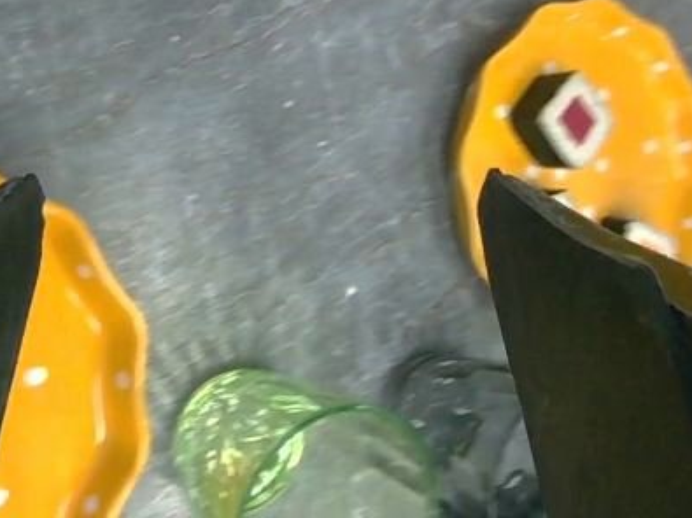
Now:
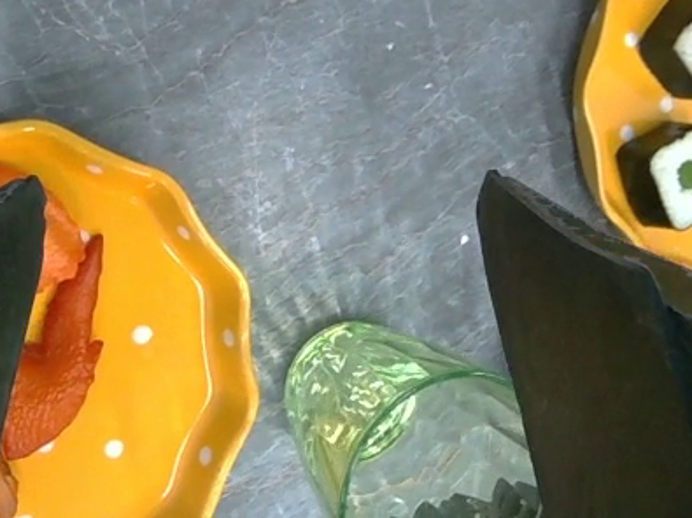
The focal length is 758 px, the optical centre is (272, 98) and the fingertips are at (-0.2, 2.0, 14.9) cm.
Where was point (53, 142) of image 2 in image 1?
out of view
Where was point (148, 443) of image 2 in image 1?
[32, 492]
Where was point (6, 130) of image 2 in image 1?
out of view
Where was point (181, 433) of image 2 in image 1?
[67, 481]
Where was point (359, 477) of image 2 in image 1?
out of view
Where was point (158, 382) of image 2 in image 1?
[47, 427]
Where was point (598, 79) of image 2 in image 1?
[474, 145]
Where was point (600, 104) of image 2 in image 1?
[475, 167]
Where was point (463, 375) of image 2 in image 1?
[353, 410]
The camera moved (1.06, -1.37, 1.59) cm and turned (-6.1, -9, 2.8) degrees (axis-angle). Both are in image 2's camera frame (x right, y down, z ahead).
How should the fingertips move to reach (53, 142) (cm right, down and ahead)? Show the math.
Match in image 1: out of view, so can't triangulate
Estimated depth ≈ 27.4 cm
Right of the camera = (x - centre x) * depth / focal length = (53 - 272) * 27.4 / 758 = -7.9 cm
Down from the camera = (y - centre y) * depth / focal length = (142 - 98) * 27.4 / 758 = 1.6 cm
Offset = (right, down, depth) - fingertips = (-7.9, 1.6, 27.4) - (-0.2, 2.0, 14.9) = (-7.7, -0.4, 12.5) cm
Is that point where the fingertips would close? no
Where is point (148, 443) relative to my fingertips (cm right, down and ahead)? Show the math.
Match in image 1: (32, 492)
Lens distortion: small
Without the rotation = (32, 492) rotated by (6.1, 9, -2.8) degrees = (182, 391)
Parallax in y = 391 - 443 = -52 px
Pixels from centre = 391 - 98 = 293 px
Depth = (focal length * move down - pixels from centre * move ahead) / parallax = (758 * (-1.37) - 293 * 1.59) / (-52) = (-1038.46 - 465.87) / (-52) = -1504.33 / (-52) = 28.9 cm
Right of the camera = (x - centre x) * depth / focal length = (148 - 272) * 28.9 / 758 = -4.7 cm
Down from the camera = (y - centre y) * depth / focal length = (443 - 98) * 28.9 / 758 = 13.2 cm
Offset = (right, down, depth) - fingertips = (-4.7, 13.2, 28.9) - (-0.2, 2.0, 14.9) = (-4.5, 11.2, 14.0) cm
Is that point where the fingertips would close? no
